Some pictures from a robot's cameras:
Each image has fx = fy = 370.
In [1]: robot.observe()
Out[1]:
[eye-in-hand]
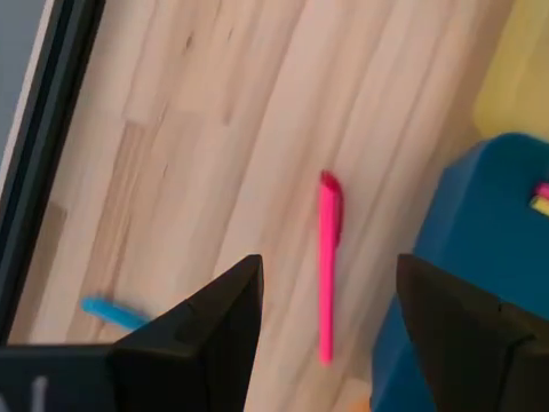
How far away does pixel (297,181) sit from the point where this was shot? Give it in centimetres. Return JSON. {"result_cm": 25.9}
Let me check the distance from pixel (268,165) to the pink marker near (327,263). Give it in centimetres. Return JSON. {"result_cm": 8.0}
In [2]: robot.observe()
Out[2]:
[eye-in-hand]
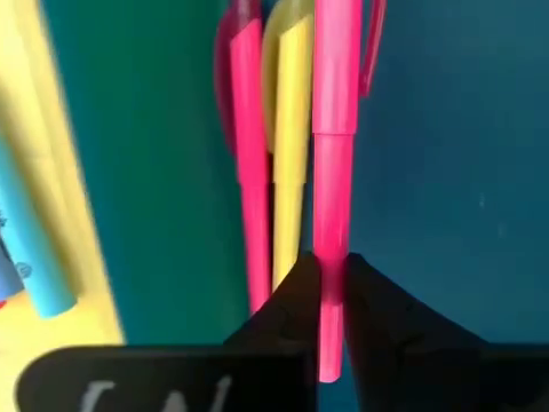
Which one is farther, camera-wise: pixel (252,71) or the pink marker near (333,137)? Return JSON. {"result": "pixel (252,71)"}
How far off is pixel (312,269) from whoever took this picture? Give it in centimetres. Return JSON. {"result_cm": 9.2}
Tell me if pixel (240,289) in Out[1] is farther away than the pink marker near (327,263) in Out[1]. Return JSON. {"result": false}
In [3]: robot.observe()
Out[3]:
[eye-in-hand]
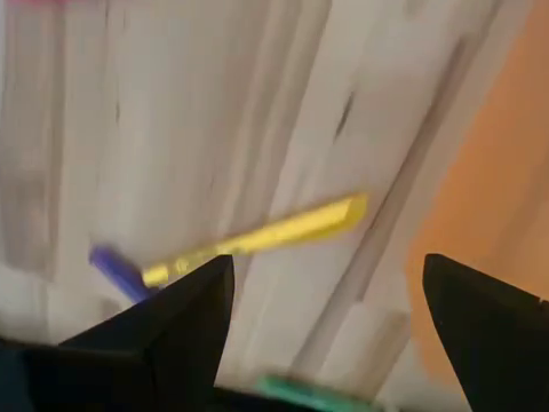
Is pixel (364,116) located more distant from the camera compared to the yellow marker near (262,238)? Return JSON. {"result": false}
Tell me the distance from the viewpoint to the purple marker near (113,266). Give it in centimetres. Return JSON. {"result_cm": 22.2}
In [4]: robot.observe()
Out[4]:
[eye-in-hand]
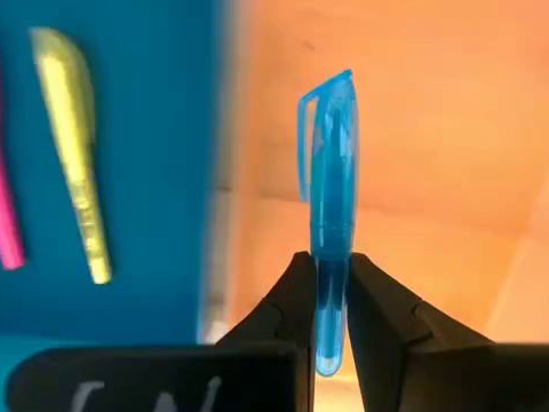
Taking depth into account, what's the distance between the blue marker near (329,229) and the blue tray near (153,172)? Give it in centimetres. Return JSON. {"result_cm": 14.2}
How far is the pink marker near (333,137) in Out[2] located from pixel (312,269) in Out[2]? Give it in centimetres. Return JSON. {"result_cm": 3.3}
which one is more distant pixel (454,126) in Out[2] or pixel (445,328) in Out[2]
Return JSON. {"result": "pixel (454,126) in Out[2]"}
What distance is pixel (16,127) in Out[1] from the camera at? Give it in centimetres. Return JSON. {"result_cm": 26.3}
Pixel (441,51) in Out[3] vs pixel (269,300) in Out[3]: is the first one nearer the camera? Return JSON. {"result": true}
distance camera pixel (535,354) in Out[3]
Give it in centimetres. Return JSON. {"result_cm": 6.1}
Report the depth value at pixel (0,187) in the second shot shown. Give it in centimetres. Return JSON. {"result_cm": 17.7}
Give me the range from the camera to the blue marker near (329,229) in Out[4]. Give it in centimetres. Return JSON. {"result_cm": 9.7}
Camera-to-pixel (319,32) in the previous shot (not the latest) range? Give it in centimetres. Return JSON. {"result_cm": 16.5}
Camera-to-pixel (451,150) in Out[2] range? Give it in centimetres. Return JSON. {"result_cm": 11.8}
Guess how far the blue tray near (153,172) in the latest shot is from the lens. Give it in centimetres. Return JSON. {"result_cm": 21.1}
